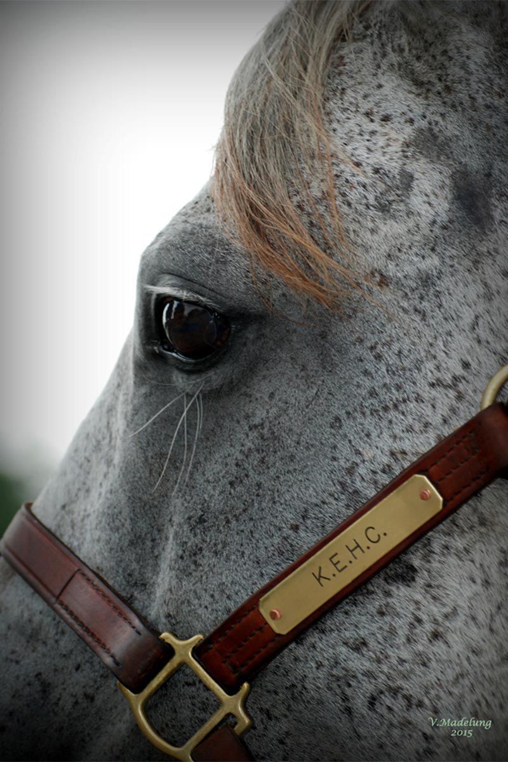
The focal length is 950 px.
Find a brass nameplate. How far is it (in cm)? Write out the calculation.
Pixel: (350, 553)
Opposite edges: (267, 620), (432, 486)
Size in the image = sqrt((432 - 267)**2 + (620 - 486)**2) = 213 px
Real size ~ 10.8 cm
Depth = focal length * real size / size in the image = 950 * 10.8 / 213 = 48.2 cm
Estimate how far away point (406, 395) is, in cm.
49.1
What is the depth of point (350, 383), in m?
0.498
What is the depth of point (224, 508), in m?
0.515
